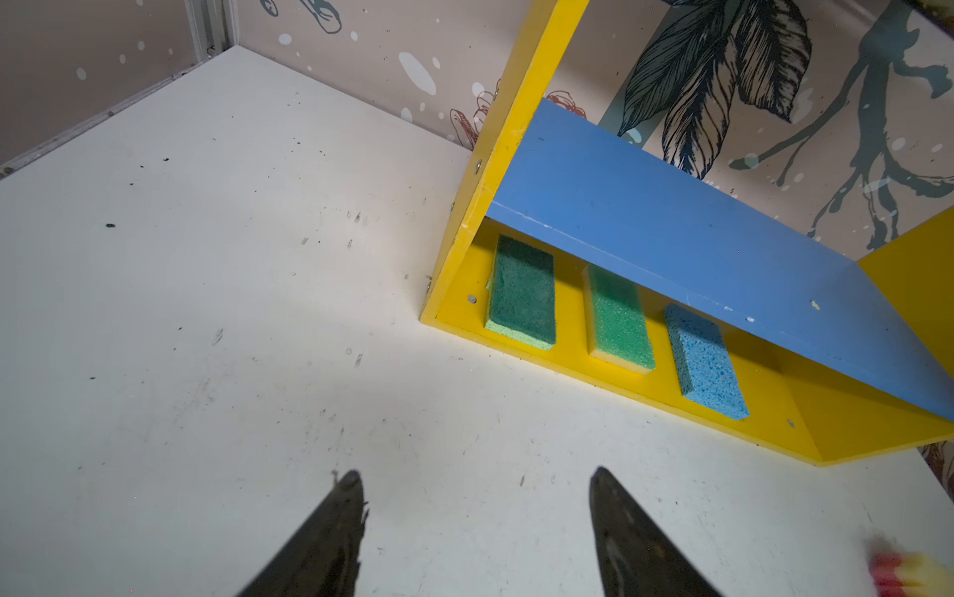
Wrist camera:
the green sponge located at [521, 307] approach depth from fingertips ... 22.2 cm
end effector lateral offset to the light blue sponge located at [703, 363] ... 26.4 cm to the right
the light blue sponge located at [703, 363] forward distance from tips along the tool axis ... 24.7 cm
the green sponge located at [521, 307] L/R of the gripper ... right
